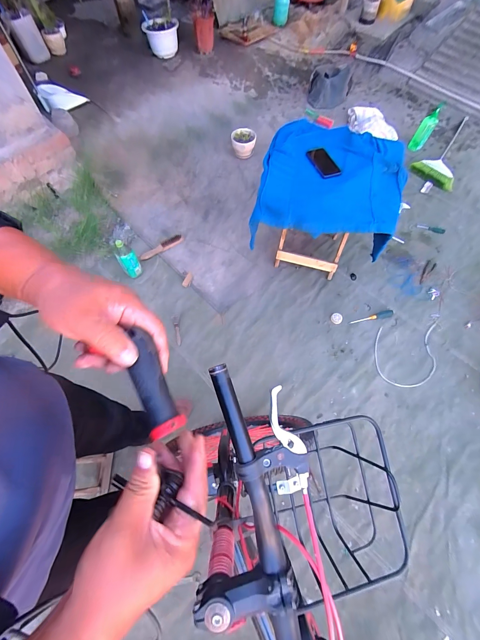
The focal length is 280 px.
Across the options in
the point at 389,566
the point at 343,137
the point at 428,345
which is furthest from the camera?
the point at 428,345

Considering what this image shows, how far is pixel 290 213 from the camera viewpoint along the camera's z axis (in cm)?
101.2

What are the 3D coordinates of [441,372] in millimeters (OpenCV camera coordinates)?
(852, 222, 1173)

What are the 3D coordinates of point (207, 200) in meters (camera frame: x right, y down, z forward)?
(-0.196, -0.734, 1.695)

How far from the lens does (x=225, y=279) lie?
1.419 meters

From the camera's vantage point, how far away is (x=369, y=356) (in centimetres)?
121.6

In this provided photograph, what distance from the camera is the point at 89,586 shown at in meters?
0.192

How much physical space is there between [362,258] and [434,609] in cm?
132.7

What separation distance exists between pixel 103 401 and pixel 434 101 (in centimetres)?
238.6

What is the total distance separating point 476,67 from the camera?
1599 millimetres

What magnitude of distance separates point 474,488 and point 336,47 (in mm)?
2580

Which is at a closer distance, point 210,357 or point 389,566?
point 389,566

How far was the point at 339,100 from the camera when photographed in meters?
1.802

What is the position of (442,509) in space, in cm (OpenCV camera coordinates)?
(71.0, 66.4, 96.9)

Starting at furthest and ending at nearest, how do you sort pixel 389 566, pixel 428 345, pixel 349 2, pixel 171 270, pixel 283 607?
pixel 349 2 → pixel 171 270 → pixel 428 345 → pixel 389 566 → pixel 283 607

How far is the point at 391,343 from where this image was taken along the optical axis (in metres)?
1.236

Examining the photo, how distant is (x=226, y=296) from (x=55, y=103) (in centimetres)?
195.8

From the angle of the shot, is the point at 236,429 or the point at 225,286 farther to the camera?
the point at 225,286

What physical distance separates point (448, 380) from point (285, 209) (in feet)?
3.178

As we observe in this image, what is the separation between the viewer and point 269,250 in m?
1.442

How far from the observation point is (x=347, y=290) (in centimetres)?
136.3

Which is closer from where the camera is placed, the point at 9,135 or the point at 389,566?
the point at 389,566

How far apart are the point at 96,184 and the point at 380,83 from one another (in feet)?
6.294
